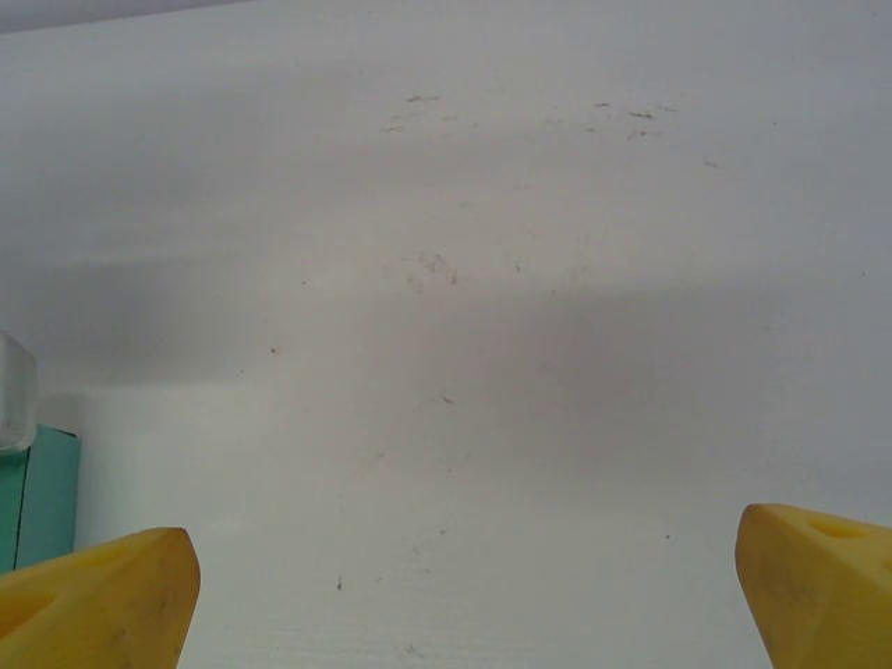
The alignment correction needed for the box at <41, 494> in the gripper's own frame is 19cm to the left and 11cm down.
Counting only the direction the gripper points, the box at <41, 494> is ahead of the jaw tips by 13cm.
